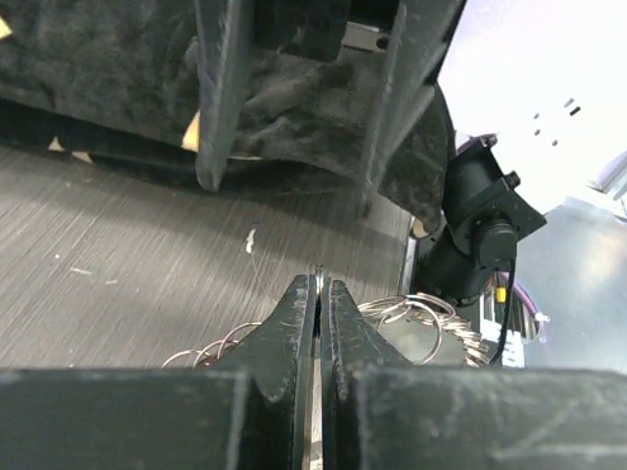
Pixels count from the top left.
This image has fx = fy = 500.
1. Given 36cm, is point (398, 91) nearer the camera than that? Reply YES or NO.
YES.
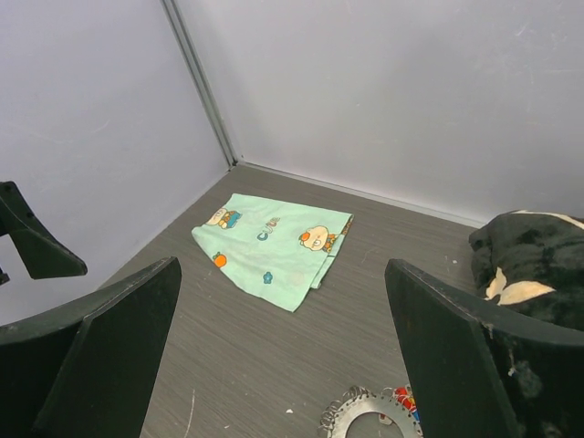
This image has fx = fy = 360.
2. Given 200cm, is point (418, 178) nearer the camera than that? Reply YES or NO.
YES.
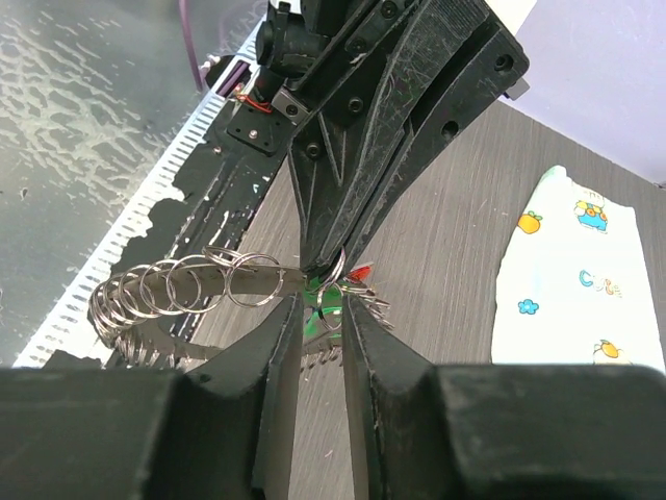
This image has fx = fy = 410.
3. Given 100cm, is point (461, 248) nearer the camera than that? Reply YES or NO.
YES.
